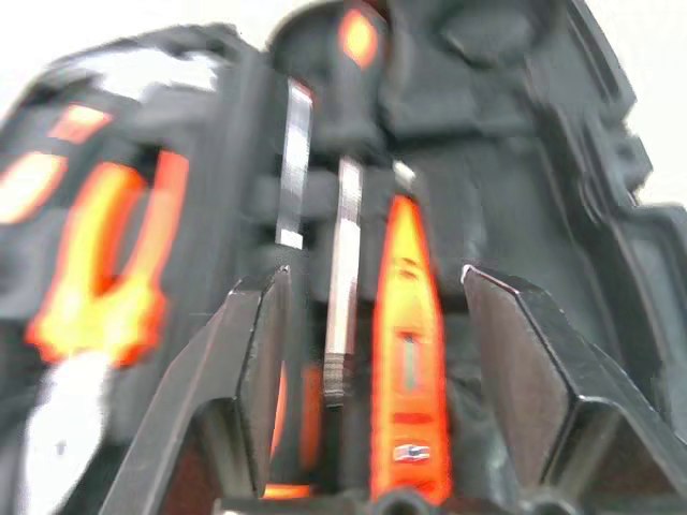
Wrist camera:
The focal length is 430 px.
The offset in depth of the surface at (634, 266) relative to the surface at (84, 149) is -66 mm.
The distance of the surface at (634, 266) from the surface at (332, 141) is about 118 mm.
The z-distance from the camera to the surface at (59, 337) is 146 mm.
